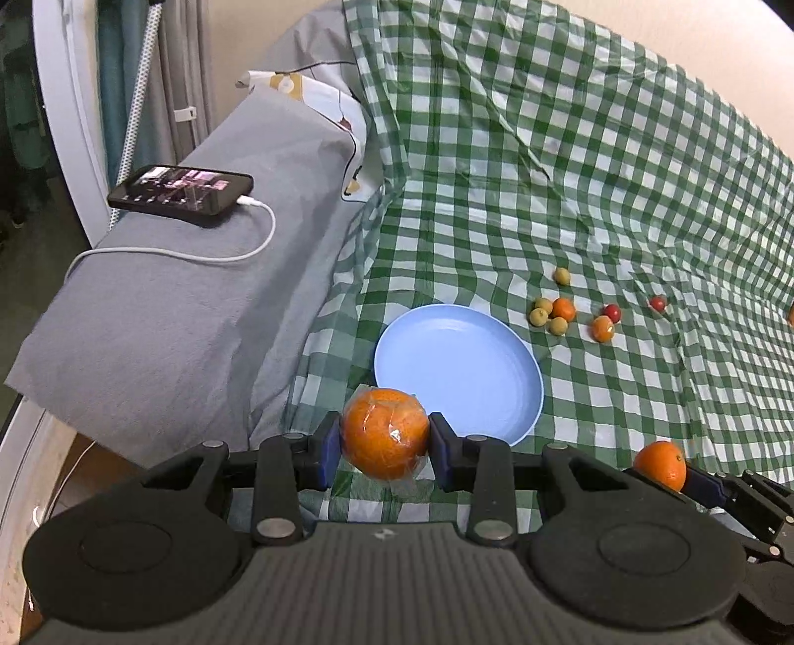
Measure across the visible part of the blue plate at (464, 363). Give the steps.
Physical size ≈ 19.8 cm
Opposite edges: (391, 324), (539, 415)
Size in the image = √((539 − 391)² + (415 − 324)²) = 174 px
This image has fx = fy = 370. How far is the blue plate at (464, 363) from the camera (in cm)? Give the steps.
Depth = focal length × physical size / size in the image = 370 × 19.8 / 174 = 42.1 cm
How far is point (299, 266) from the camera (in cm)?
45.3
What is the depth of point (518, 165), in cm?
61.9
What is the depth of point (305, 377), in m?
0.360
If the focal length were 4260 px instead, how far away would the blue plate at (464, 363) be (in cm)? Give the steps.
Depth = focal length × physical size / size in the image = 4260 × 19.8 / 174 = 484.8 cm
